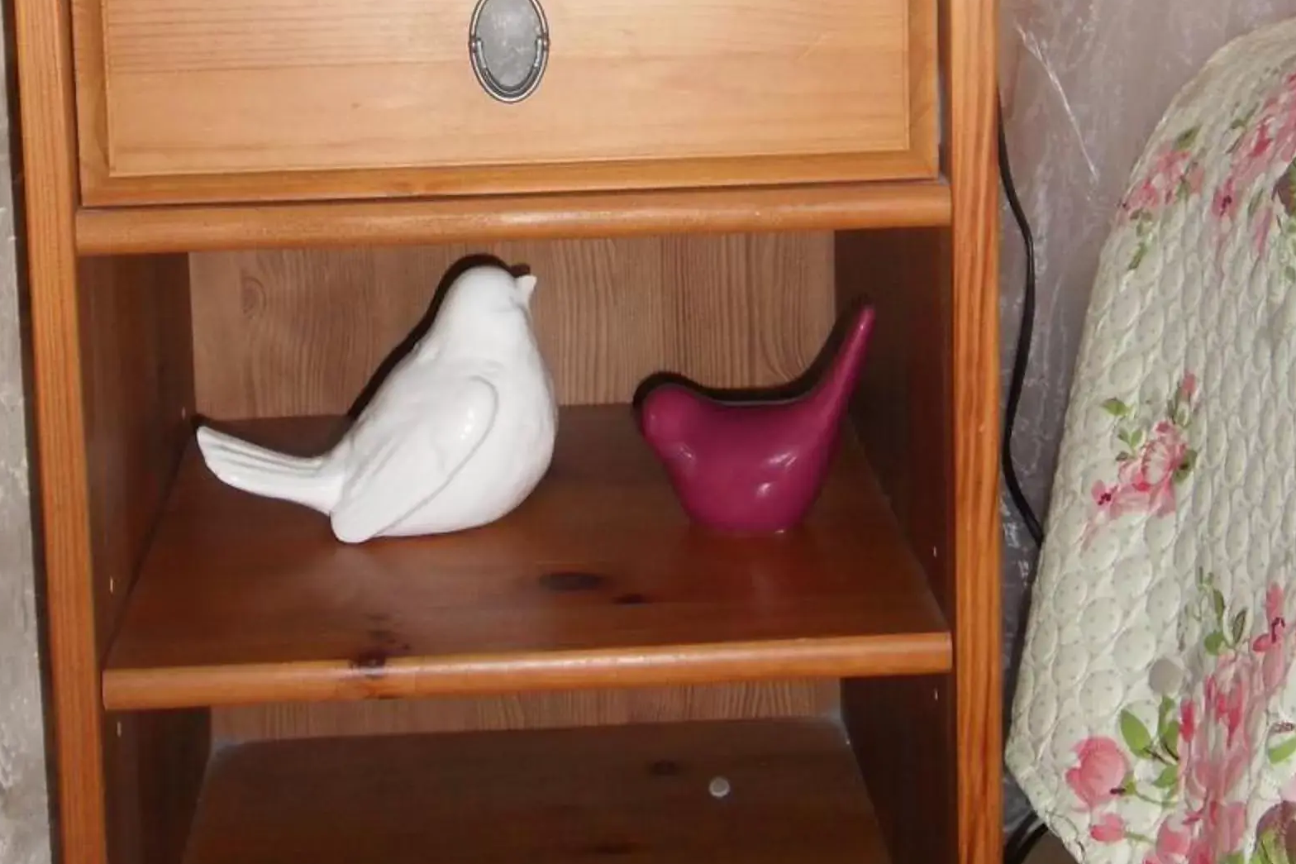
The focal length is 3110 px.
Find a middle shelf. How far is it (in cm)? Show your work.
Position in the image: (514, 591)
Edges: (127, 606), (923, 576)
Size in pixels = sqrt((923 - 127)^2 + (606 - 576)^2) = 797 px
True size ≈ 36.0 cm
Distance = focal length * true size / size in pixels = 3110 * 36.0 / 797 = 140.5 cm
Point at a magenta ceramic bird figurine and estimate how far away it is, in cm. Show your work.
Position in the image: (752, 442)
Edges: (670, 482), (859, 375)
Size in pixels = sqrt((859 - 670)^2 + (482 - 375)^2) = 217 px
True size ≈ 10.2 cm
Distance = focal length * true size / size in pixels = 3110 * 10.2 / 217 = 146.2 cm
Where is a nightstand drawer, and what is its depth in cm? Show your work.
Position in the image: (561, 31)
Edges: (78, 53), (933, 23)
Size in pixels = sqrt((933 - 78)^2 + (53 - 23)^2) = 856 px
True size ≈ 36.3 cm
Distance = focal length * true size / size in pixels = 3110 * 36.3 / 856 = 131.9 cm
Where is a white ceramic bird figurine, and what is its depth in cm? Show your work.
Position in the image: (427, 427)
Edges: (261, 497), (541, 358)
Size in pixels = sqrt((541 - 261)^2 + (497 - 358)^2) = 313 px
True size ≈ 14.8 cm
Distance = focal length * true size / size in pixels = 3110 * 14.8 / 313 = 147.1 cm
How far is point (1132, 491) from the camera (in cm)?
136.8
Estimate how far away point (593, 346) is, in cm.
167.6
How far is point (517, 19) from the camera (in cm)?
132.1
